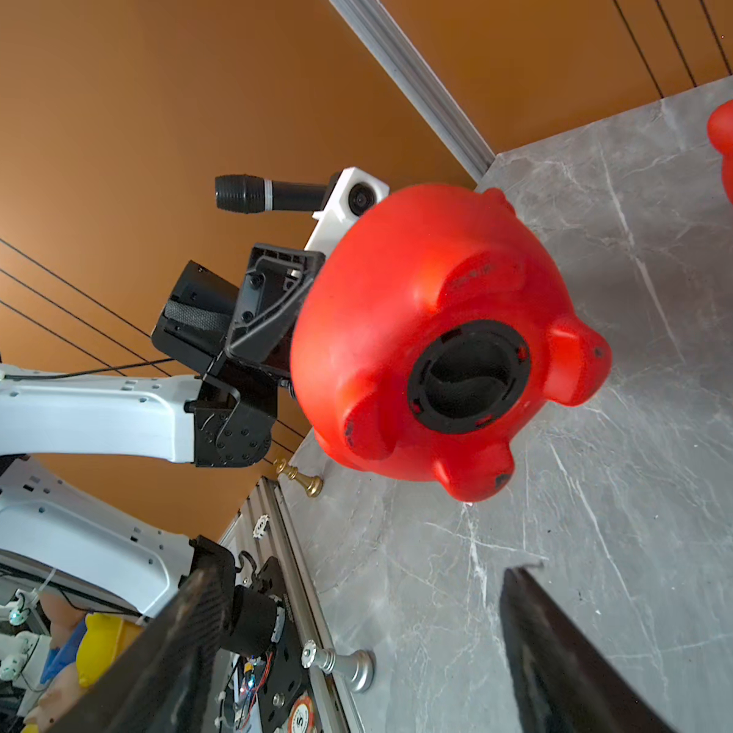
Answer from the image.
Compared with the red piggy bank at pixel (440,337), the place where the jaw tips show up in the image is lower.
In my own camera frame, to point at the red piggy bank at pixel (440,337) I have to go up.
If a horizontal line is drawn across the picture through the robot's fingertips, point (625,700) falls below it.
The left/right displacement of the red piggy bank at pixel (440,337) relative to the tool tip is 2.4 cm to the right.
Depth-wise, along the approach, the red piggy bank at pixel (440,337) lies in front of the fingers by 5.6 cm.
